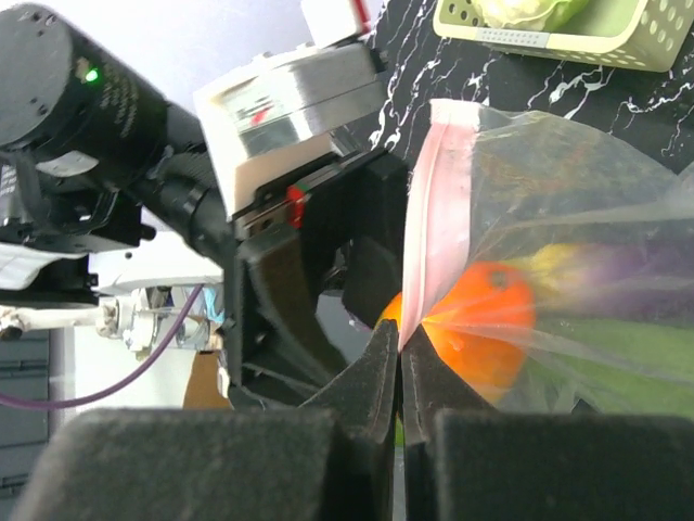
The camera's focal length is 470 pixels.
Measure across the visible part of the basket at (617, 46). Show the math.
Actual size ≈ 20.0 cm
Edge pixels: (439, 35), (685, 35)
Size in the image = 685 - 439 = 246 px
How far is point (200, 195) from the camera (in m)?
0.206
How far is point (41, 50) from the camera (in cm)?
16.4
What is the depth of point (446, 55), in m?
0.549
